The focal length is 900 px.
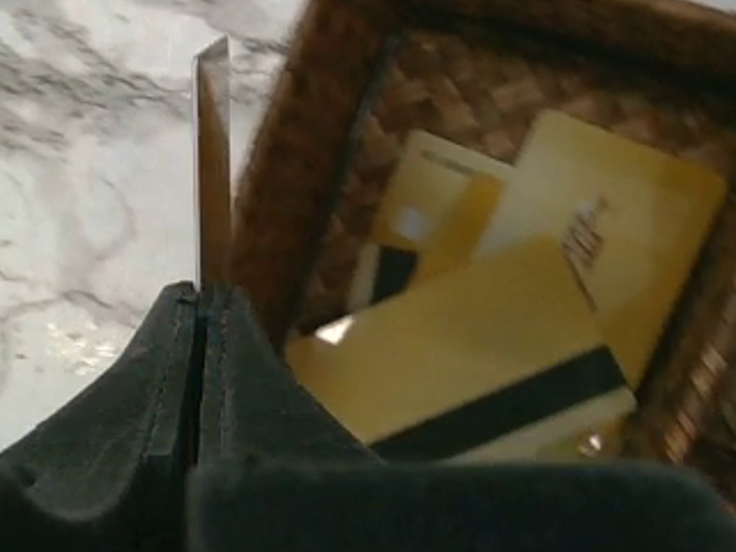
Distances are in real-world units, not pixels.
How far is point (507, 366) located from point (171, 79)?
14.6 centimetres

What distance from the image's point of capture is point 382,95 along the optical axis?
0.927ft

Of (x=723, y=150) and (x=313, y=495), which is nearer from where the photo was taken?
(x=313, y=495)

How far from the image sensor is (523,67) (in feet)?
0.896

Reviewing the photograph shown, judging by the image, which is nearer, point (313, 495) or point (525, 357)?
point (313, 495)

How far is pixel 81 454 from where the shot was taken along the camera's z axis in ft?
0.260

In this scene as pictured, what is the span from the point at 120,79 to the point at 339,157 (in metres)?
0.089

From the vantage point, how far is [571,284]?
0.265 m

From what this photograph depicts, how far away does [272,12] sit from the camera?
29.4cm

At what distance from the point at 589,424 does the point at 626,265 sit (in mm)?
45

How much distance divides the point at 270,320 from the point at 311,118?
6.2 cm

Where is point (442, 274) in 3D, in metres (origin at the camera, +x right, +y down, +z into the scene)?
(0.021, -0.001, 0.272)

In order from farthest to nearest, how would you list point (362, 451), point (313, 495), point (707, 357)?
point (707, 357)
point (362, 451)
point (313, 495)

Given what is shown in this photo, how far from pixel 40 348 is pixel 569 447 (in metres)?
0.182

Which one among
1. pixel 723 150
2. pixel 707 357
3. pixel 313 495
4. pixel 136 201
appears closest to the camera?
pixel 313 495

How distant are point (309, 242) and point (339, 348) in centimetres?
3.3

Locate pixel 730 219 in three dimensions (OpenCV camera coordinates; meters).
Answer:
(0.089, -0.015, 0.237)

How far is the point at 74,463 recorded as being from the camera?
77mm

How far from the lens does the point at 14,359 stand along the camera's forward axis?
31.9 cm

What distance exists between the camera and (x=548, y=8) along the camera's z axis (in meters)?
0.227

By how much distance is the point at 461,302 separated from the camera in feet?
0.887

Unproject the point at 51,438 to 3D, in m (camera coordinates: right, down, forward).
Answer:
(-0.030, 0.015, 0.084)
